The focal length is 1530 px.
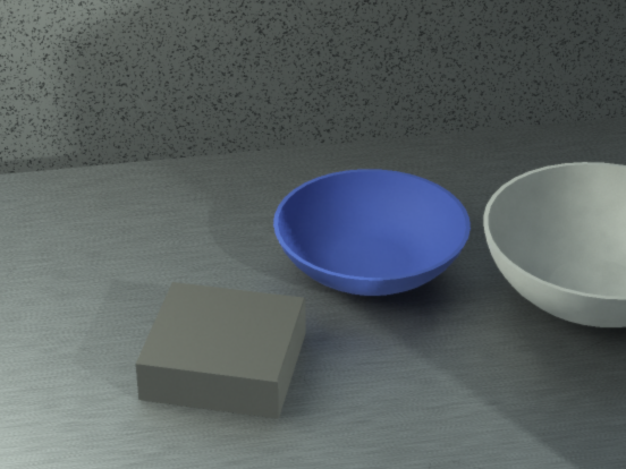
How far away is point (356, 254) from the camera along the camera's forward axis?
3.495 feet

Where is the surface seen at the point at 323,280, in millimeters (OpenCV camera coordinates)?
(7, 30, 1003)

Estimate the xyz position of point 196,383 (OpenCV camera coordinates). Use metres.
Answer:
(-0.071, 0.091, 0.927)

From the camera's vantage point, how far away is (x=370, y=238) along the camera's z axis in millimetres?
1081

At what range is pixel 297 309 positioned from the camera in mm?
970

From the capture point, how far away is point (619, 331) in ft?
3.286

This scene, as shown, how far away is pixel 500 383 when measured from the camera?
37.75 inches

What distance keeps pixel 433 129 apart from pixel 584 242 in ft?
0.951

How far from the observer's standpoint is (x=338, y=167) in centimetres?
116.6

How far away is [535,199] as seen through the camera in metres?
1.067

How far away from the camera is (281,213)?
1053mm

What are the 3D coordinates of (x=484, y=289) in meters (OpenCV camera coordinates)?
(0.116, 0.037, 1.039)

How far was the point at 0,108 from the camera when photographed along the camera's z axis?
4.087 feet

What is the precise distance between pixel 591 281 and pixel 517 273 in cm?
9.1
